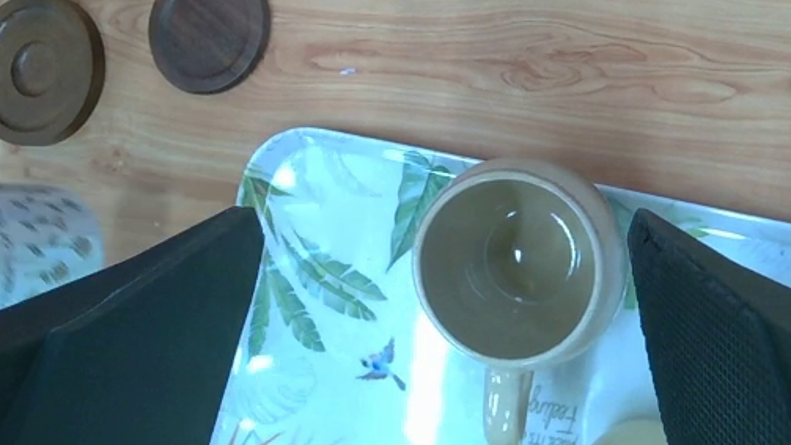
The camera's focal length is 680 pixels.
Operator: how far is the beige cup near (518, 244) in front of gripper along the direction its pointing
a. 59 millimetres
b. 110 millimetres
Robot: b
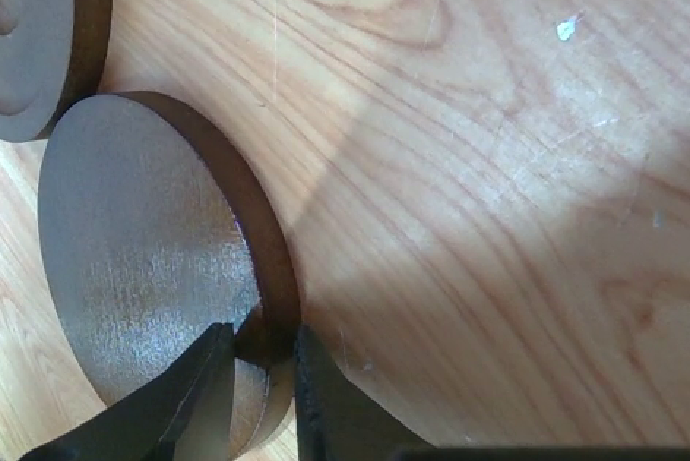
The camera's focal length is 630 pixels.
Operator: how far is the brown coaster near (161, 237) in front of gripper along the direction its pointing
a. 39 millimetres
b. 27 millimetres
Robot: b
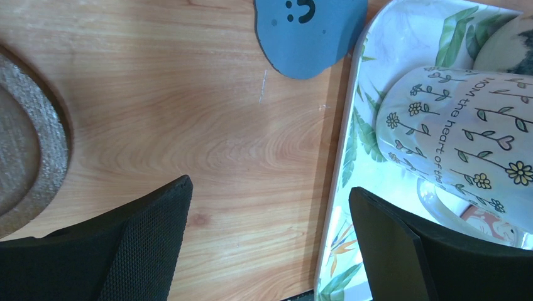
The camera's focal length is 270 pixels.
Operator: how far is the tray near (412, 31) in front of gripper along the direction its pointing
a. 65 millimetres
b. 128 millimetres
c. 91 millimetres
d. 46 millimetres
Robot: b
